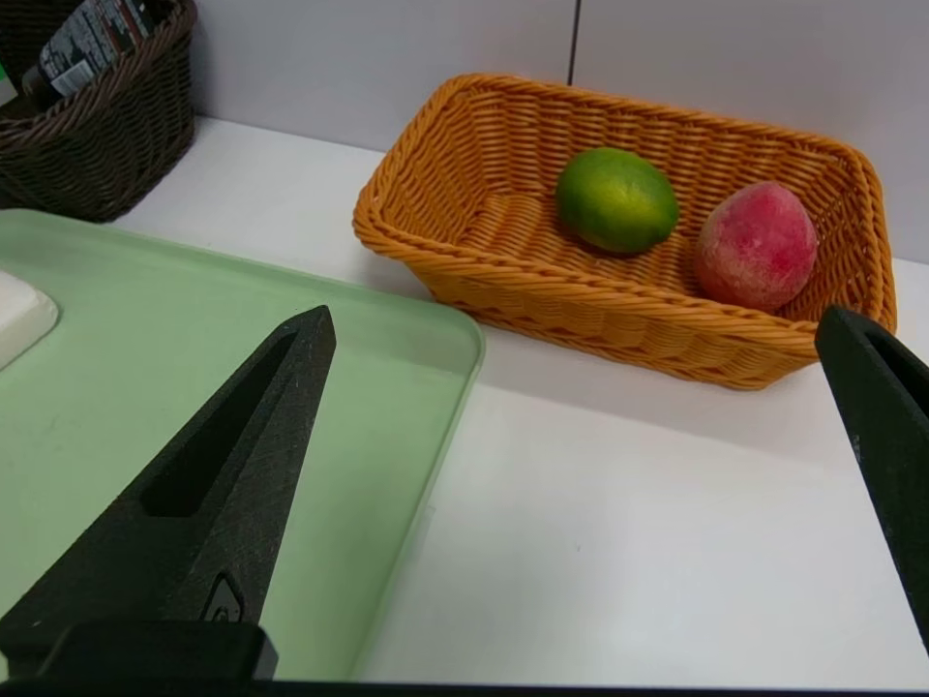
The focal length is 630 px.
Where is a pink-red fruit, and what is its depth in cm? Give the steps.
Position in the image: (757, 235)
Opposite edges: (700, 233), (815, 255)
Apparent size = sqrt((815 - 700)**2 + (255 - 233)**2) = 117 px
Real size ~ 6.8 cm
Distance from the camera = focal length * real size / apparent size = 630 * 6.8 / 117 = 36.6 cm
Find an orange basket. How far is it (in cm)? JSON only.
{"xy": [456, 211], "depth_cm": 44.7}
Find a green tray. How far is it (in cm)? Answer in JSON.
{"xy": [16, 461], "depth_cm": 33.3}
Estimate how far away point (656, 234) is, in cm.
41.3
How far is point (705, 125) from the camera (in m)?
0.42
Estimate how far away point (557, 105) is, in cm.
44.2
